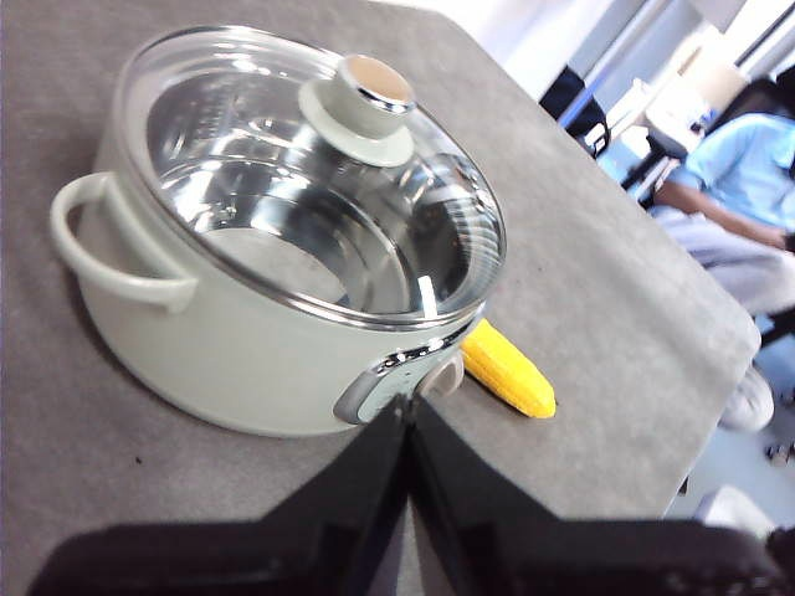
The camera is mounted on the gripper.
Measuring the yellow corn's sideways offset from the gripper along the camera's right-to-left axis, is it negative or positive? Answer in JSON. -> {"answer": "negative"}
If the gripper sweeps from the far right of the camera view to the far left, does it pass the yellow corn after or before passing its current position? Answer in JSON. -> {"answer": "before"}
